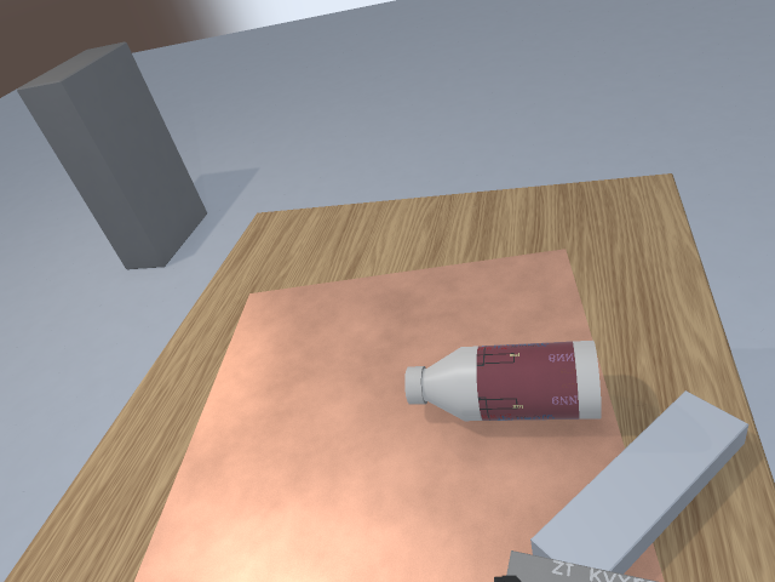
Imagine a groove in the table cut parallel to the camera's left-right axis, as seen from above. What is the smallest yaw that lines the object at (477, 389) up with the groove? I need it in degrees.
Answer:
~9 degrees
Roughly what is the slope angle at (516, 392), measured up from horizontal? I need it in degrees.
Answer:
~57 degrees
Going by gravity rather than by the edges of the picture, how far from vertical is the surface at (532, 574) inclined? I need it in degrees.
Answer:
~90 degrees
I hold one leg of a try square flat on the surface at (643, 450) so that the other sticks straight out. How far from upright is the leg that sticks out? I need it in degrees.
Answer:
~0 degrees
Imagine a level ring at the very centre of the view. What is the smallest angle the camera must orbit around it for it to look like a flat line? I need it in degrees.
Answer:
~37 degrees
